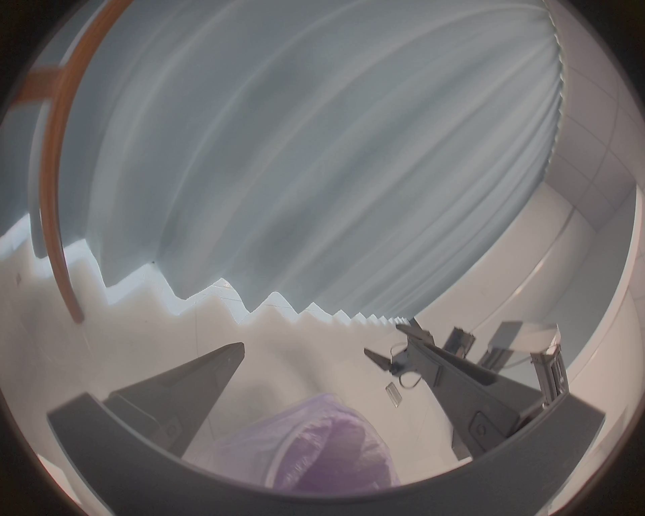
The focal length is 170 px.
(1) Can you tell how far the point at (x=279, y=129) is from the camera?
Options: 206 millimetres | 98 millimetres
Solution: 206 millimetres
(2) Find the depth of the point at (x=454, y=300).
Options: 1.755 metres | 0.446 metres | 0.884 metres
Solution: 1.755 metres
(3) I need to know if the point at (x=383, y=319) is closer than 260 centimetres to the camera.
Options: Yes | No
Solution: Yes
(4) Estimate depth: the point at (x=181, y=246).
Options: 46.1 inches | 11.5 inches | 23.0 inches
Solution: 11.5 inches
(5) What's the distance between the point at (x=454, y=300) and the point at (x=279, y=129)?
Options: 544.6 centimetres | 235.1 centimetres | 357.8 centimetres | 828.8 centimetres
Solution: 235.1 centimetres
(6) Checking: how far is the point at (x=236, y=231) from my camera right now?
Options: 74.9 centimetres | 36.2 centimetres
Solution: 36.2 centimetres
